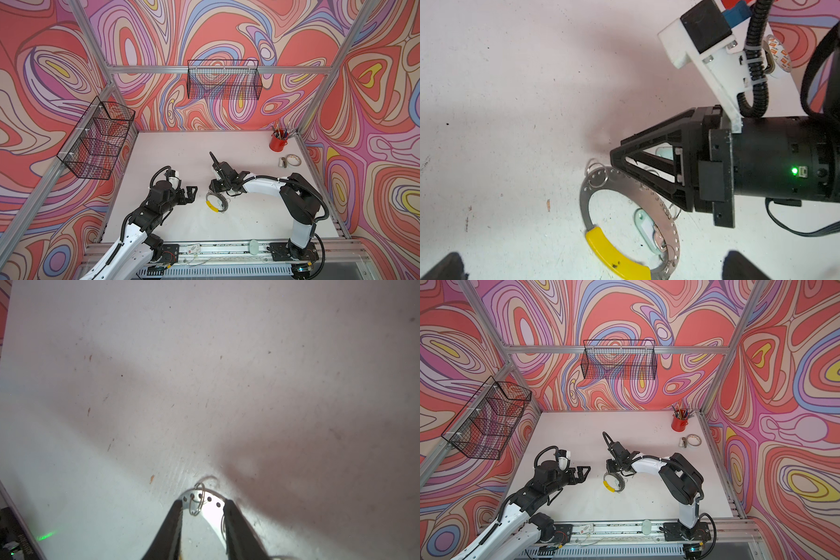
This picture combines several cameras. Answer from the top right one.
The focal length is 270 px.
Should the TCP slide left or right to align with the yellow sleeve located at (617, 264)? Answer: right
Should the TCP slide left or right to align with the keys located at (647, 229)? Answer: right
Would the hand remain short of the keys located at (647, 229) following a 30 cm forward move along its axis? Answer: no
